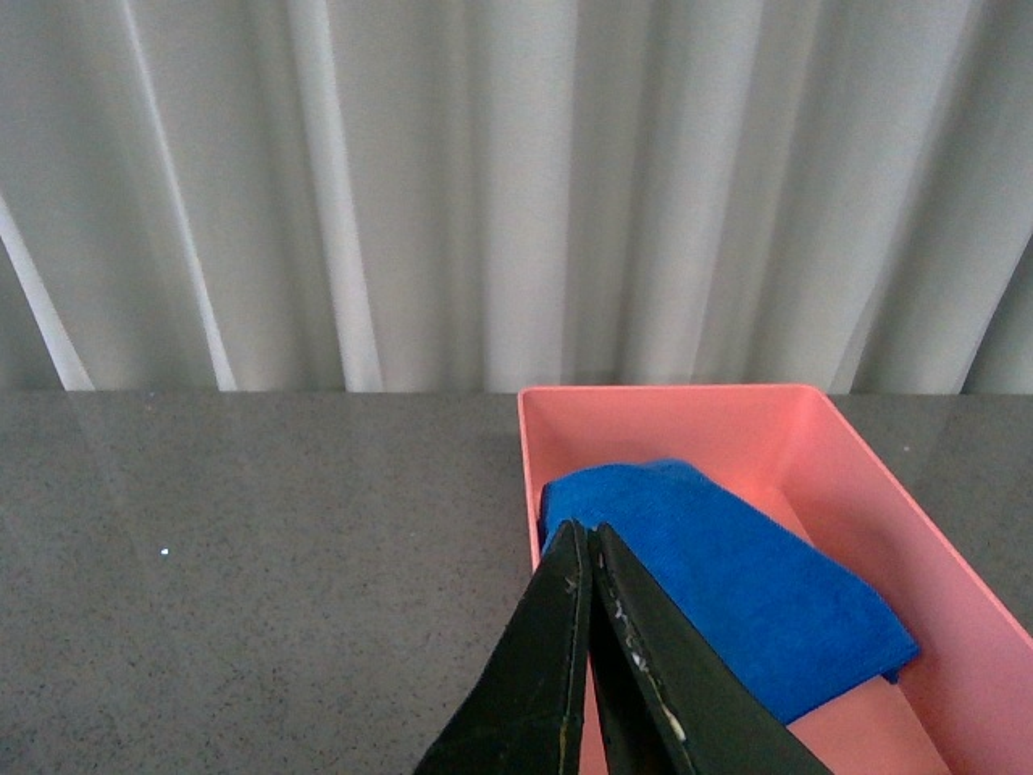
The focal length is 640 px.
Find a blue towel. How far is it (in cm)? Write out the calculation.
Location: (801, 630)
Edge pixels: (583, 470), (862, 681)
Apparent size = √((862 − 583)² + (681 − 470)²) = 350 px
Real size ≈ 19.3 cm
Depth = focal length × real size ÷ apparent size = 640 × 19.3 ÷ 350 = 35.3 cm
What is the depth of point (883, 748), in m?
0.367
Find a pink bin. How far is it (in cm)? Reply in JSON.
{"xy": [777, 443], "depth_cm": 54.6}
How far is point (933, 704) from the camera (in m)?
0.370
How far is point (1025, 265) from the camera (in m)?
0.637
